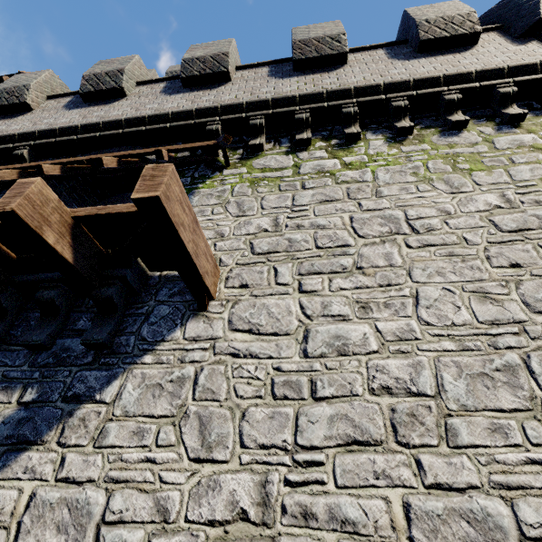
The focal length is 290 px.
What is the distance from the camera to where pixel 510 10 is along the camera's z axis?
729 cm

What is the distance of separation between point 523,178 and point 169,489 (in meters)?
6.40

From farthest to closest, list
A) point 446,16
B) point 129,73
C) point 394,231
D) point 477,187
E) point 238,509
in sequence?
point 129,73 > point 446,16 > point 477,187 > point 394,231 > point 238,509

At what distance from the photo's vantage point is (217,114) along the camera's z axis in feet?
22.1

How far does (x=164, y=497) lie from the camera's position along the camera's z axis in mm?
2717

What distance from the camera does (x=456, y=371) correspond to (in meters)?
3.06

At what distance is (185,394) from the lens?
129 inches

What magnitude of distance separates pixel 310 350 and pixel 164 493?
1987 mm

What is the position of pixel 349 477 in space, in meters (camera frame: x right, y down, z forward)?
(0.70, 1.86, 2.63)

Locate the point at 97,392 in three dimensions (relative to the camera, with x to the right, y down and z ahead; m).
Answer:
(-2.06, 1.44, 3.42)

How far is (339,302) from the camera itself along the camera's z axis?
373 centimetres

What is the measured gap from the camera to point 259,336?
11.8 feet

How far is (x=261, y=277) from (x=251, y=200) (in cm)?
178

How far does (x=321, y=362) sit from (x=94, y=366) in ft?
9.25

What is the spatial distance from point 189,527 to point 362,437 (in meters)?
1.75

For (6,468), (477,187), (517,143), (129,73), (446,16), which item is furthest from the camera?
(129,73)

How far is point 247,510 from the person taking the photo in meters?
2.58

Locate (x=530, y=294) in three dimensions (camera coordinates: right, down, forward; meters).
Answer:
(3.06, 0.28, 3.47)

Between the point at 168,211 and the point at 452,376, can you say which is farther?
the point at 452,376

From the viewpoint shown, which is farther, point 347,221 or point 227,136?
point 227,136

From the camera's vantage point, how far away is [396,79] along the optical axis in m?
6.39

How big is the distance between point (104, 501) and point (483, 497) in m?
3.37

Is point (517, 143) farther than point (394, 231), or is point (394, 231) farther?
point (517, 143)
